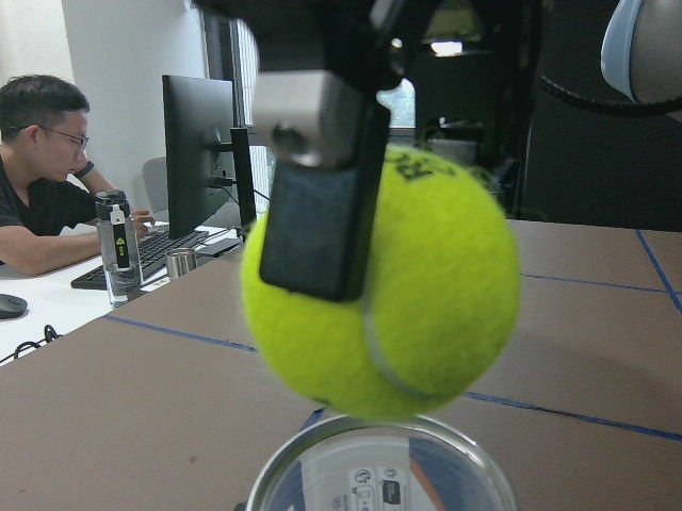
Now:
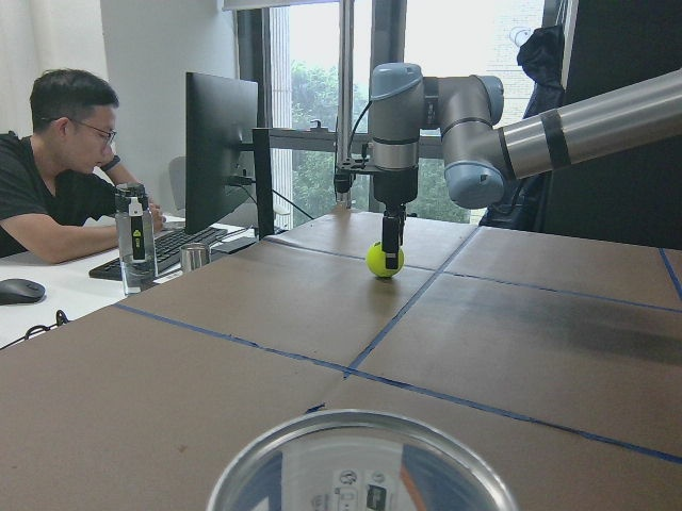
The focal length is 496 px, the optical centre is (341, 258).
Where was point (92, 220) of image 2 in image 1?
[68, 229]
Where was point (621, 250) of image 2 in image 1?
[600, 233]
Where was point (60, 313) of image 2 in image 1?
[48, 328]
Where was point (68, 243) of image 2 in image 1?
[46, 253]
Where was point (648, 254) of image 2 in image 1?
[626, 236]
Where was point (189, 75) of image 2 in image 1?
[165, 77]
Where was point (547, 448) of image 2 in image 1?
[549, 434]
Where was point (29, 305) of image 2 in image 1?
[12, 320]
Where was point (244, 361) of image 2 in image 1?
[244, 366]
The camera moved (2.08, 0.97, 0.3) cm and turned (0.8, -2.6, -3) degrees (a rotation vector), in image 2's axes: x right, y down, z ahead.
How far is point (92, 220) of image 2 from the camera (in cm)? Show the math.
Same point in image 1: (68, 229)
Lens distortion: small
Corrected for the turn = (68, 229) rotated by (-0.8, 2.6, 3) degrees = (98, 223)
Disparity in x = 98 - 92 = 6 px, too small to triangulate
Depth by eye ≈ 157.2 cm
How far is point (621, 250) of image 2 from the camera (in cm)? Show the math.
Same point in image 1: (600, 233)
Lens distortion: small
Corrected for the turn = (600, 233) rotated by (-0.8, 2.6, 3) degrees = (630, 254)
Disparity in x = 630 - 621 = 9 px, too small to triangulate
Depth by eye ≈ 109.4 cm
